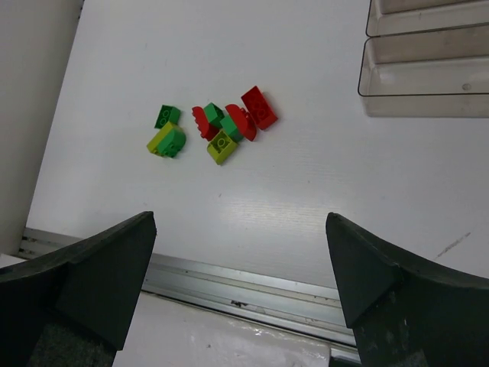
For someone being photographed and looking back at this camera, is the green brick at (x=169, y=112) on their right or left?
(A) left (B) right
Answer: B
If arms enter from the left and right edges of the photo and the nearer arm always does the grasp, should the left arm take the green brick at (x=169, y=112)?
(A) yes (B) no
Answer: A
